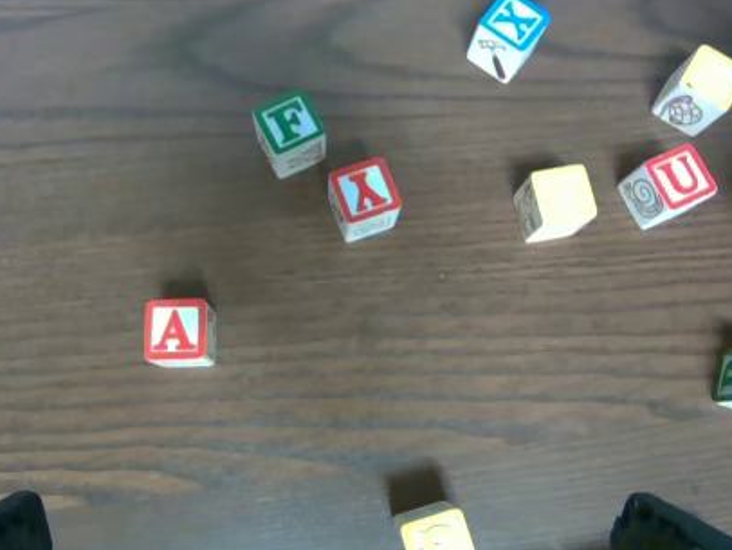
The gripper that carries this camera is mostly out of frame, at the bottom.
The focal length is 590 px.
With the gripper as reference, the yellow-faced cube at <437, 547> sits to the right.
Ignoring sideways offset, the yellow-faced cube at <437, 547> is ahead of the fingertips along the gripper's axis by 12.5 centimetres.
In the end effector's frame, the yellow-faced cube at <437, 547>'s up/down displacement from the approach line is 14.0 centimetres down.
